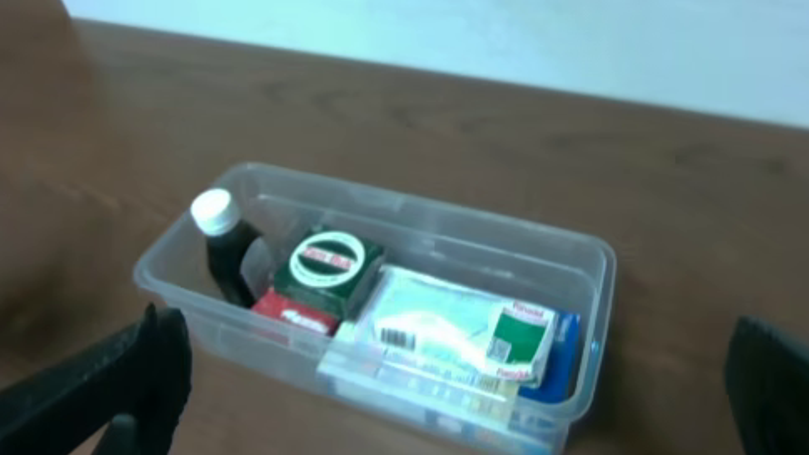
### Tell me whether the jaws would still fall short of the dark bottle seen at column 229, row 233 once pushed 20 in along their axis. (Y/N)
N

### What advance is still needed to bring the fingertips level with the container seen at column 515, row 258? Tell me briefly.
10 in ahead.

### L/R offset to the dark bottle seen at column 229, row 233 from the tips? Answer in a sentence.
My estimate is 7 in left.

### Looking at the gripper, is the container seen at column 515, row 258 off to its left or its right? Answer in a sentence.
The answer is right.

